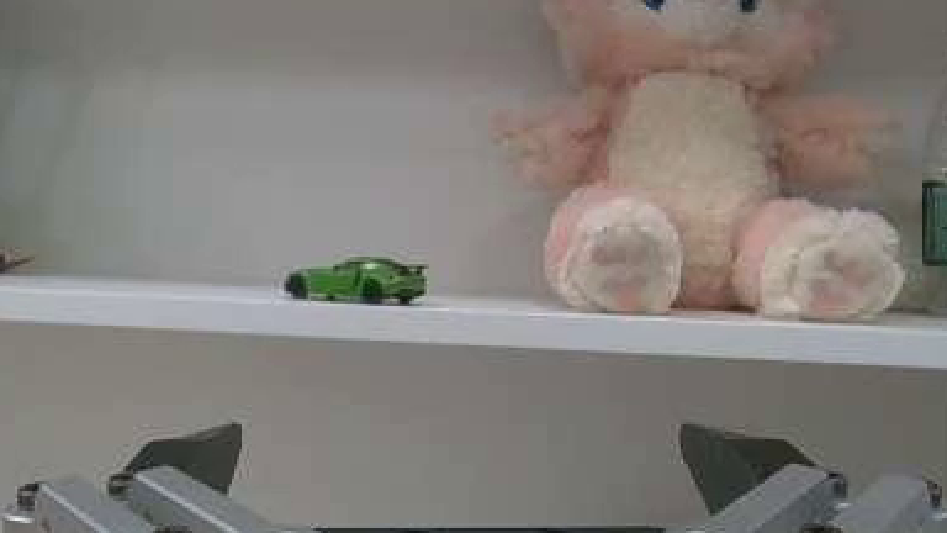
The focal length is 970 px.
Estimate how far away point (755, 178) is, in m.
0.586
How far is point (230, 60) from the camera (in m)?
0.765
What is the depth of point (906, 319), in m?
0.558
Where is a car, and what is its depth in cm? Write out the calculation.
Location: (356, 277)
Endpoints: (284, 281), (425, 281)
Apparent size = 425 - 284 = 141 px
Actual size ≈ 8.0 cm
Distance = focal length * actual size / apparent size = 970 * 8.0 / 141 = 55.0 cm
